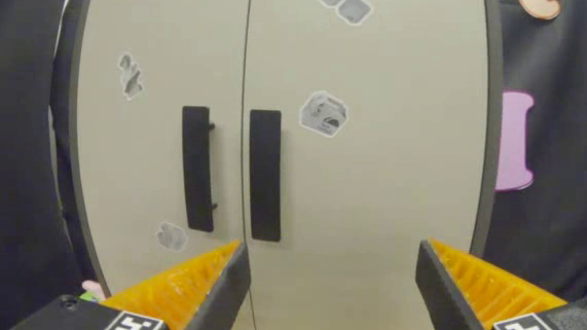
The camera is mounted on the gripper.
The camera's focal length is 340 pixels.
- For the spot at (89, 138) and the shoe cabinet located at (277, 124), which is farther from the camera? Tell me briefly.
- The more distant is the spot at (89, 138).
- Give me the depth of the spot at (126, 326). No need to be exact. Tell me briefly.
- That's 78 mm.
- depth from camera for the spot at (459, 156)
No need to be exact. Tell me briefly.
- Somewhere near 300 mm.
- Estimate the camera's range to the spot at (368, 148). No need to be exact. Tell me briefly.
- It's about 317 mm away.
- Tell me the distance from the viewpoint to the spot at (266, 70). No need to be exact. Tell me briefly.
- That's 321 mm.
